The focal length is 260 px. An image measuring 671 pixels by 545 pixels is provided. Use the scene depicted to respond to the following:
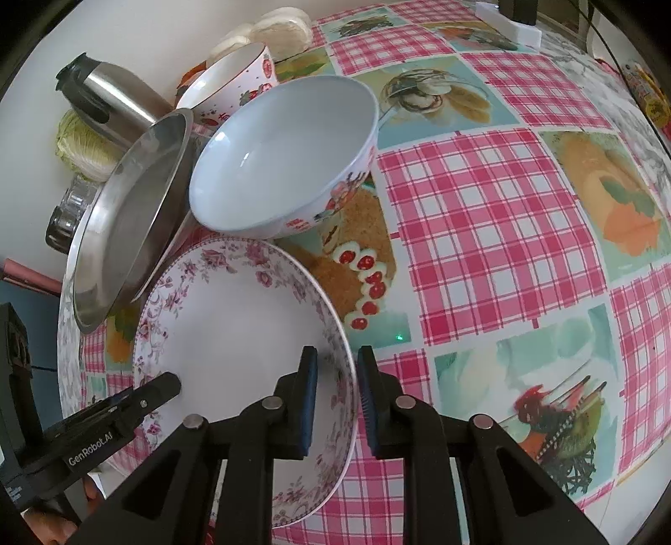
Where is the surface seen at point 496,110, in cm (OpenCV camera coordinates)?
(12.1, -13.2, 12.9)

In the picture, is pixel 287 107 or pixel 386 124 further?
pixel 386 124

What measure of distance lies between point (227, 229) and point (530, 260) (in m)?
0.150

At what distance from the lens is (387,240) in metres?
0.137

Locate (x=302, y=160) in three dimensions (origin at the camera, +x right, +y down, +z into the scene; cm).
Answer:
(-1.9, -7.7, 14.0)

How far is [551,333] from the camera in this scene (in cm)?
9.5

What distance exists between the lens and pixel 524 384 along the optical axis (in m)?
0.095

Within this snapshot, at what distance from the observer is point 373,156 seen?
10.6cm

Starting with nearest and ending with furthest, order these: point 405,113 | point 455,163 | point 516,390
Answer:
point 516,390 → point 455,163 → point 405,113

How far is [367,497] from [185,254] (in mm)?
184

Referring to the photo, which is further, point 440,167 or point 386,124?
point 386,124

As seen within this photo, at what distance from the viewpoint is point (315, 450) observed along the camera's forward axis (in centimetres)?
11.2

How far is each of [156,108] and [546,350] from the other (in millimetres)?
578

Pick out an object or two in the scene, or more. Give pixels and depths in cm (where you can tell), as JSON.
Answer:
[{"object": "large white bowl", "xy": [285, 155], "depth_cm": 14.6}, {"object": "cabbage", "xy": [84, 147]}, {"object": "glass jar", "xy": [67, 210]}, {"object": "strawberry-patterned bowl", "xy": [235, 84], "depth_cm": 15.4}, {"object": "checked tablecloth", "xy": [482, 235], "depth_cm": 11.9}, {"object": "large steel plate", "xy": [130, 218], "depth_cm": 20.6}]

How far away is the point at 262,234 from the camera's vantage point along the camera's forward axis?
10.7 cm

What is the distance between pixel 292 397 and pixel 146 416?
0.155 m

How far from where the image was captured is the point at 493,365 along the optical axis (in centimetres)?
10.4

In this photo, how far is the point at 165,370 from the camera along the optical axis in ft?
0.531
